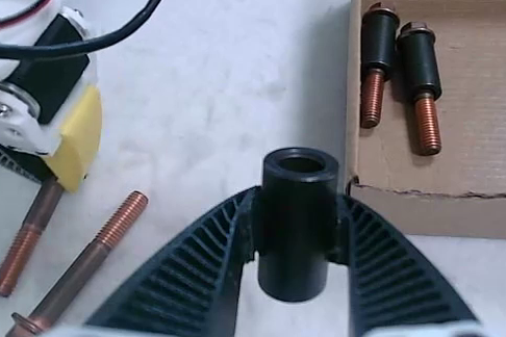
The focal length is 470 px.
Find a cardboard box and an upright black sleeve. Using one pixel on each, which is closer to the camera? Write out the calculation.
Cardboard box: pixel (488, 202), depth ~ 17.3 cm
Upright black sleeve: pixel (299, 233), depth ~ 12.0 cm
Compare the depths: 12.0 < 17.3
Closer: upright black sleeve
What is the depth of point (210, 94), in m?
0.258
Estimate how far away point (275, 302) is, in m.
0.198
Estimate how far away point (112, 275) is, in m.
0.207
